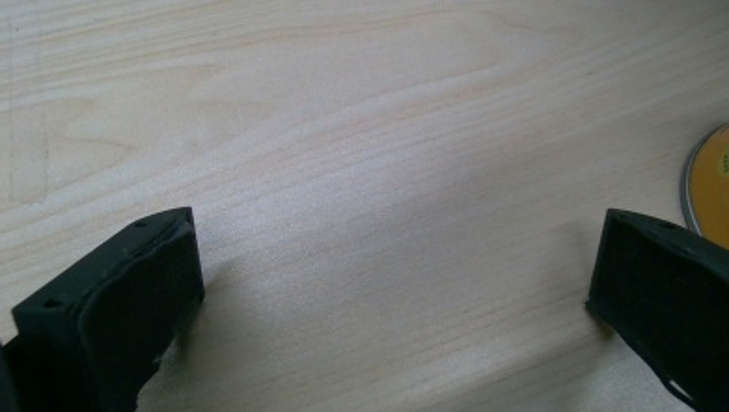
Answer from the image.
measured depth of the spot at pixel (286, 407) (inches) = 3.5
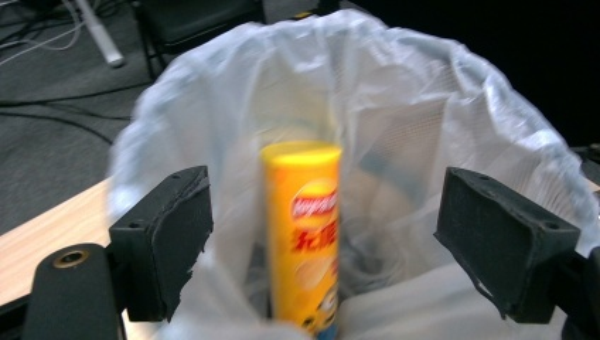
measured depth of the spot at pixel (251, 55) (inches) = 8.1
